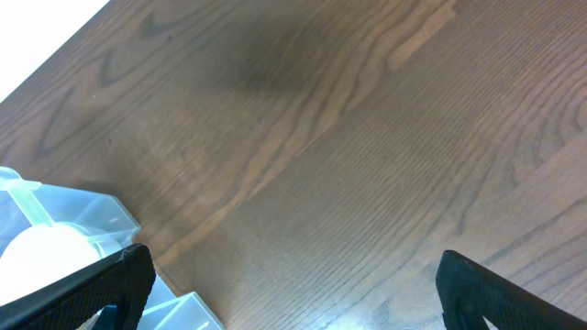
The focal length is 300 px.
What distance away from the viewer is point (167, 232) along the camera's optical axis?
0.36 m

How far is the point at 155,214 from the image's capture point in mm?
367

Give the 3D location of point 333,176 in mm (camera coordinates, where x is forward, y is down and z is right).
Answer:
(339, 14, 48)

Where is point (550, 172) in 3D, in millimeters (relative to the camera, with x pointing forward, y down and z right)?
(305, 9, 269)

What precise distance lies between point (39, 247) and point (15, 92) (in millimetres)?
261

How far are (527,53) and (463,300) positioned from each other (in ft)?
1.18

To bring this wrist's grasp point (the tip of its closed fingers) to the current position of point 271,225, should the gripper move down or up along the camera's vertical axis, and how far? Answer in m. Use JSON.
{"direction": "down", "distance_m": 0.036}

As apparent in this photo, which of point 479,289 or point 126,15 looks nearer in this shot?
point 479,289

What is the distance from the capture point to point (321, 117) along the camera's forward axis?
1.147 feet

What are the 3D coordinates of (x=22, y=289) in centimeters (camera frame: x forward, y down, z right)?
(30.6, 13.0, -27.8)

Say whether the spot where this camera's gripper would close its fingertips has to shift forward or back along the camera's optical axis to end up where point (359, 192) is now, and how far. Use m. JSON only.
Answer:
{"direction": "forward", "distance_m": 0.238}

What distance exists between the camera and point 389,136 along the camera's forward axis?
335 mm

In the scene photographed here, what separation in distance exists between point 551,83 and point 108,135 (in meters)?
0.53

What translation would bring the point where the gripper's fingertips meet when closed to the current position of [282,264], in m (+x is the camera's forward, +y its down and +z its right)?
(0.241, 0.079, -0.010)

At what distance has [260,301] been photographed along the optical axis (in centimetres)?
33.5

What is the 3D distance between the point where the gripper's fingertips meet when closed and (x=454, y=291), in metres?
0.05

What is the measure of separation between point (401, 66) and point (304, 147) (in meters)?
0.15

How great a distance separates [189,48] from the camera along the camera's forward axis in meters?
0.39

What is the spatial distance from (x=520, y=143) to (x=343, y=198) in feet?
0.64

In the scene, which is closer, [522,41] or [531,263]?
[531,263]

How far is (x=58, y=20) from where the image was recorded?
1.292ft

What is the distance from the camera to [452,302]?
0.278 ft

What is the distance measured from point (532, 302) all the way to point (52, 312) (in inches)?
3.92

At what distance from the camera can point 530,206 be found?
304 millimetres

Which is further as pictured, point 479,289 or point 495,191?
point 495,191

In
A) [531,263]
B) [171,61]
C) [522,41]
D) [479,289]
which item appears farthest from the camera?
[171,61]

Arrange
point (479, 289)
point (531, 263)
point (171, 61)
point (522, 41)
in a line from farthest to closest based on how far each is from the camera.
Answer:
point (171, 61)
point (522, 41)
point (531, 263)
point (479, 289)
